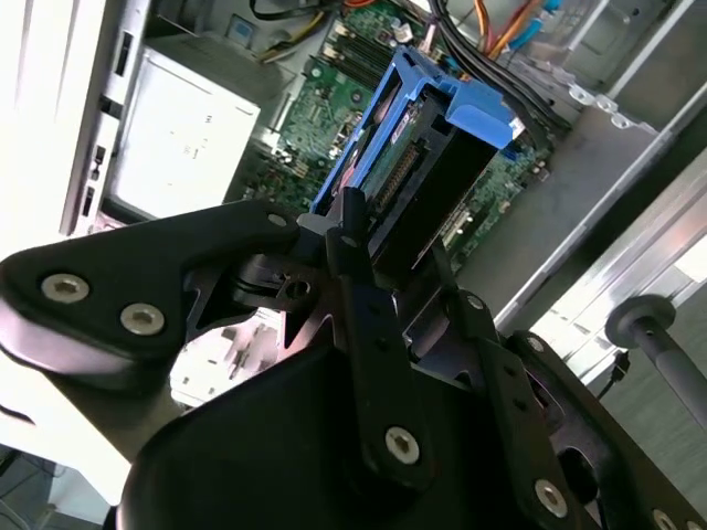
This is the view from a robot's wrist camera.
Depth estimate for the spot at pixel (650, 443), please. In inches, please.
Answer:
75.4 inches
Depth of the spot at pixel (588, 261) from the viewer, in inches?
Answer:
12.3 inches
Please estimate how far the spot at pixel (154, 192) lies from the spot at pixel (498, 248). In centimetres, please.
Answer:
32.1 centimetres
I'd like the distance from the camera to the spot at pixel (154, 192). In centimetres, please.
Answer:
32.2 centimetres
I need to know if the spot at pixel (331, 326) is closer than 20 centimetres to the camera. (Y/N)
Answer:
Y
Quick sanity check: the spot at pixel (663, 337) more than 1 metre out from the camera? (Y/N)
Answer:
N
